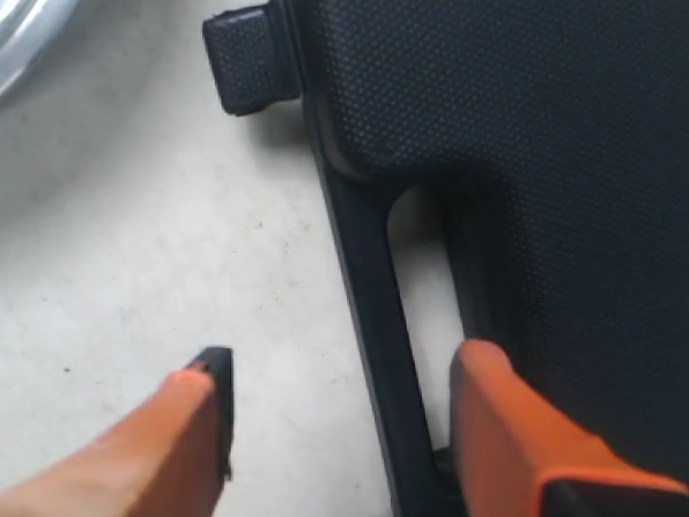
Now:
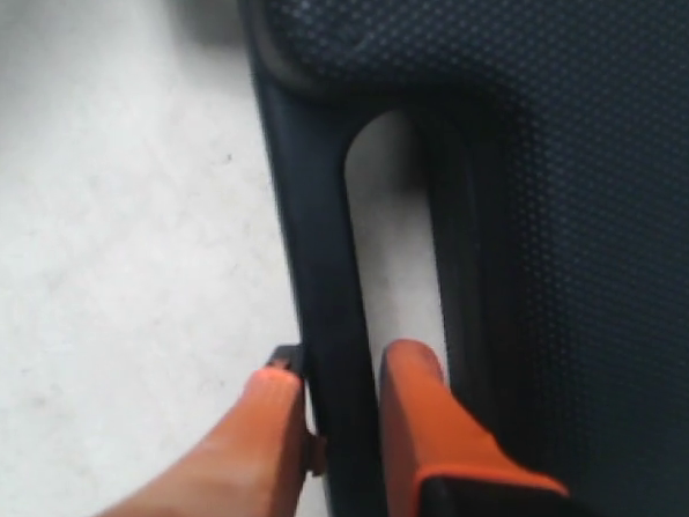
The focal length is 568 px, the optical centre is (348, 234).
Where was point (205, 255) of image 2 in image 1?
[237, 297]
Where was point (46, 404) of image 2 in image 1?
[112, 409]
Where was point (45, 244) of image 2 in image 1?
[122, 286]
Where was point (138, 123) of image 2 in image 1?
[195, 200]
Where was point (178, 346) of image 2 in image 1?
hidden
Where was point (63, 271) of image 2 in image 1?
[133, 306]
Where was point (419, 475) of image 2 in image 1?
on the gripper
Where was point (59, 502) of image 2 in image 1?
hidden
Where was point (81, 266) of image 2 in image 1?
[147, 303]
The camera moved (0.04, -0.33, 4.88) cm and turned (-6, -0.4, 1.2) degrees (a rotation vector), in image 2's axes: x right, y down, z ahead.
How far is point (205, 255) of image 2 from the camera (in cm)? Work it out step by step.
Same point in image 1: (237, 297)
Lens distortion: small
Without the rotation = (237, 297) rotated by (6, 0.4, -1.2) degrees = (243, 239)
Shift in x = 243 - 205 = 38 px
Pixels from centre = 243 - 348 = -105 px
Depth = (focal length * move right - pixels from centre * move ahead) / shift = (568 * 0.04 - (-105) * 4.88) / 38 = (22.72 - (-512.4)) / 38 = 535.12 / 38 = 14.1 cm
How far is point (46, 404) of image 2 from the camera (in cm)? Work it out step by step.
Same point in image 1: (112, 409)
Lens distortion: small
Without the rotation = (112, 409) rotated by (6, 0.4, -1.2) degrees = (126, 350)
Shift in x = 126 - 46 = 80 px
Pixels from centre = 126 - 348 = -222 px
Depth = (focal length * move right - pixels from centre * move ahead) / shift = (568 * 0.04 - (-222) * 4.88) / 80 = (22.72 - (-1083.36)) / 80 = 1106.08 / 80 = 13.8 cm
